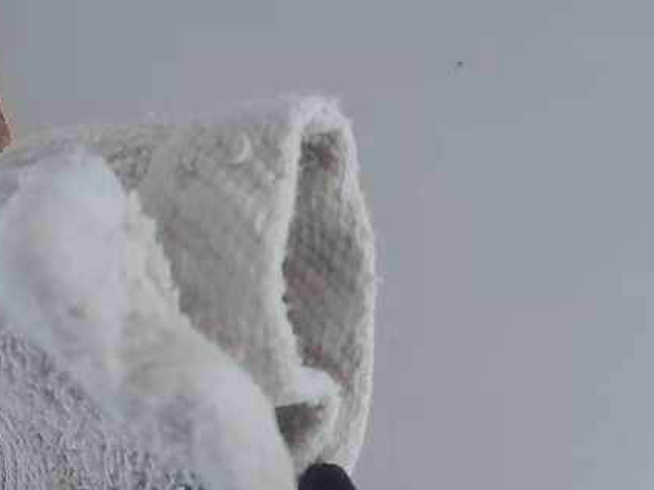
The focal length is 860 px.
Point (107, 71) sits 0.161 m from the camera.
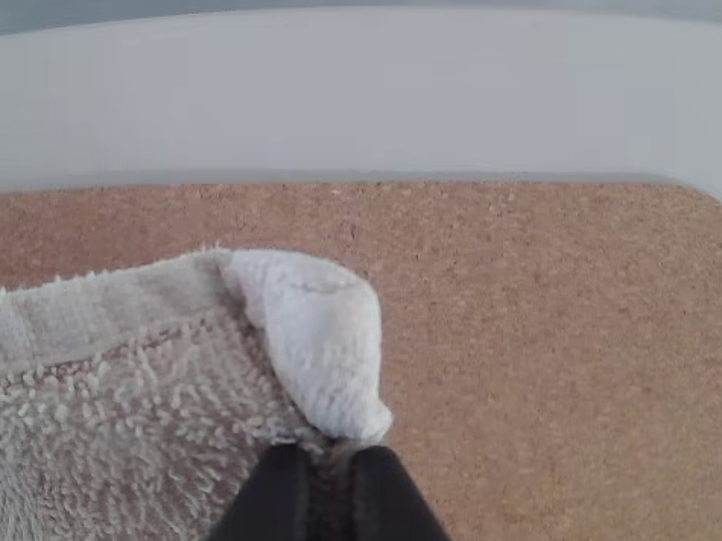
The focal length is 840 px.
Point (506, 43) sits 0.256 m from the camera.
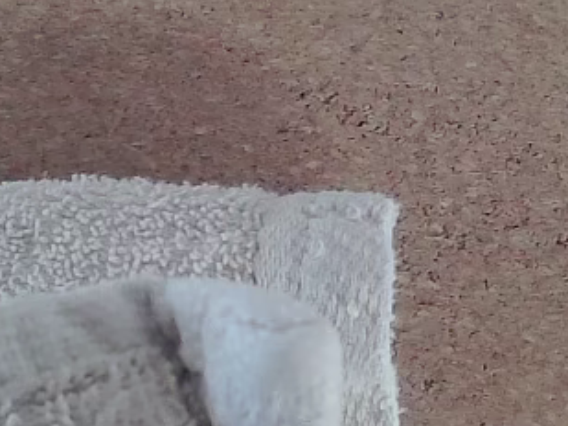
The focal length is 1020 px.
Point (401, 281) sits 0.181 m from the camera.
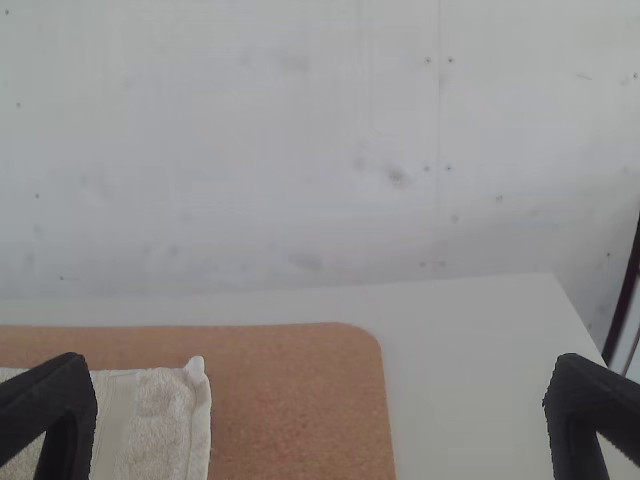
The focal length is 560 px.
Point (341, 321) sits 0.467 m from the camera.
